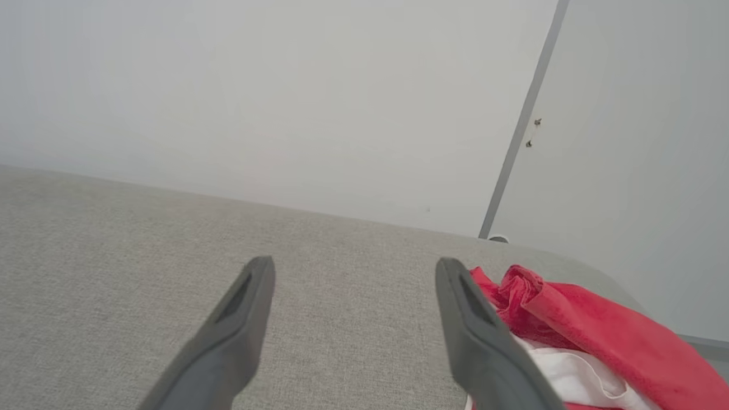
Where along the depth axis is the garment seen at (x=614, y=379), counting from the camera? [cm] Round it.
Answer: 28
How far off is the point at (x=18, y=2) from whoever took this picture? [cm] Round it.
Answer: 56
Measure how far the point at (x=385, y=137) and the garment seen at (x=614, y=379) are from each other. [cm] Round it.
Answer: 45
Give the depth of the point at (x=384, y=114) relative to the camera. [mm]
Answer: 629
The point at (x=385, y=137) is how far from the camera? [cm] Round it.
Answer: 64
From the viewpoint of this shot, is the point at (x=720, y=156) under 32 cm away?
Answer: Nope
